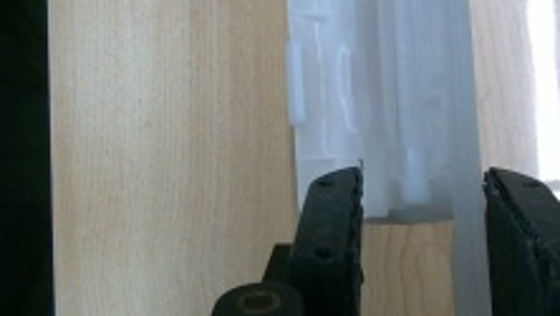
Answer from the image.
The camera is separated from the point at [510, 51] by 7 in.
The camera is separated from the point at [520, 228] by 3 in.
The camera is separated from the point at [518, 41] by 7 in.
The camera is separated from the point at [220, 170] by 7 in.
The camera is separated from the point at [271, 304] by 3 in.
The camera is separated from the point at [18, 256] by 10 in.
